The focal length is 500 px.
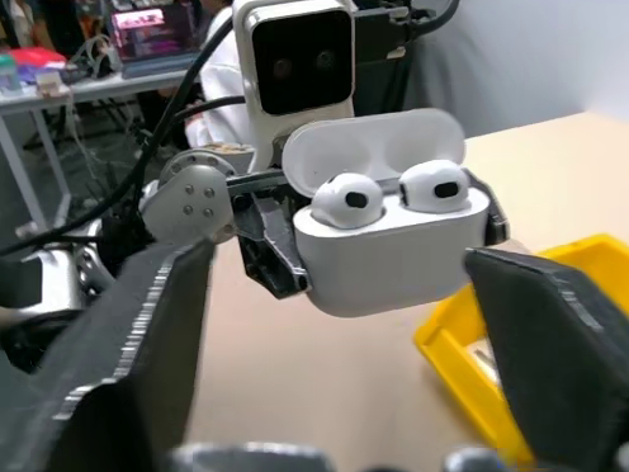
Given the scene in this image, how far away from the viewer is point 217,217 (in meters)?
0.282

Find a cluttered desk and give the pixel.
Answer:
(50,72)

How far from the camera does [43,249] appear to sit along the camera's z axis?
314 mm

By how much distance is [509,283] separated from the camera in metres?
0.090

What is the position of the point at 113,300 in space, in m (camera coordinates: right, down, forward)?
(-0.028, 0.009, 0.071)

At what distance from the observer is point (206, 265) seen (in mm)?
107

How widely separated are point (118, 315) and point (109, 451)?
0.017 meters

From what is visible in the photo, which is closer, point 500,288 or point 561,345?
point 561,345

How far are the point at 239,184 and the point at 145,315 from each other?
4.55 inches

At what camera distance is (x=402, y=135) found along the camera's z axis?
0.458 feet

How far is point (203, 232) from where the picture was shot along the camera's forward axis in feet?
0.945

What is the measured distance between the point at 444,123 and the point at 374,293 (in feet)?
0.170

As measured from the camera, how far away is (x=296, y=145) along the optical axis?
0.136 metres

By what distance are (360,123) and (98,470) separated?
105 mm

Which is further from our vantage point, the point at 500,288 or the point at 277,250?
the point at 277,250

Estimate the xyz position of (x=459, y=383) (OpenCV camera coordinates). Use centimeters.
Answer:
(9.6, 9.8, 33.5)

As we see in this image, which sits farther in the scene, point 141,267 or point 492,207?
point 492,207

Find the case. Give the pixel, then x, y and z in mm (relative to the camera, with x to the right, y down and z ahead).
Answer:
[391,239], at (19, 1, 125)

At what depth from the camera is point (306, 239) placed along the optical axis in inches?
4.95
